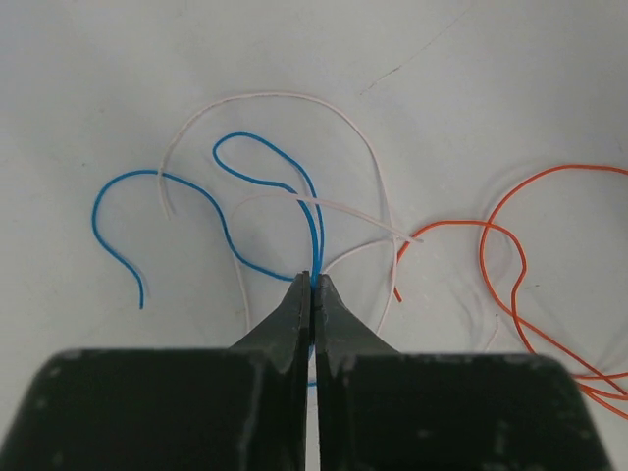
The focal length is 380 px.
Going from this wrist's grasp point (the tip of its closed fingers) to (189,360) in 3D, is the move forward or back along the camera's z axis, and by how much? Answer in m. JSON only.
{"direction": "back", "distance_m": 0.115}

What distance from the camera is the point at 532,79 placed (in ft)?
0.67

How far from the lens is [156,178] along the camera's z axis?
205 millimetres

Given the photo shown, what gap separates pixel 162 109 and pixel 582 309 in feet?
0.84

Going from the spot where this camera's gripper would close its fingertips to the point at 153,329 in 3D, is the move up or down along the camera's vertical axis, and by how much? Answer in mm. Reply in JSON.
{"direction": "down", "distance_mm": 32}

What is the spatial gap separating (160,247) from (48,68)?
0.365 feet

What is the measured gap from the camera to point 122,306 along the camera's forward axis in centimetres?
21.0

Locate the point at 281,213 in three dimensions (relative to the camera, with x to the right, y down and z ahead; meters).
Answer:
(-0.020, -0.014, 0.207)

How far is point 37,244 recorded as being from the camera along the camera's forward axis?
0.21m

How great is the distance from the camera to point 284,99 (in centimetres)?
20.4

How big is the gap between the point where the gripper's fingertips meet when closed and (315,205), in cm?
6.8

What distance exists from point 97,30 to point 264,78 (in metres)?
0.09

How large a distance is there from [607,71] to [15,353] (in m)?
0.36

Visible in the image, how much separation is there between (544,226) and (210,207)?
18.3cm

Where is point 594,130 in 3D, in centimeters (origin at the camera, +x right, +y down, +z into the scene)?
(15.1, -5.9, 20.7)

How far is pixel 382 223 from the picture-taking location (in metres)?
0.21

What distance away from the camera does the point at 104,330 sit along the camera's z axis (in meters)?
0.21

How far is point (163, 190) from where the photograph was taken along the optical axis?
20.6 cm

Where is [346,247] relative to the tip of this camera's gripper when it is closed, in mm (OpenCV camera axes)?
(18, -13, 60)

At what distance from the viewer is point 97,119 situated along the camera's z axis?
203 millimetres

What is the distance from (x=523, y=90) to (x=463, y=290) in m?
0.11

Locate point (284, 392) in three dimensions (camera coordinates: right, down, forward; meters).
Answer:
(-0.004, 0.019, 0.046)
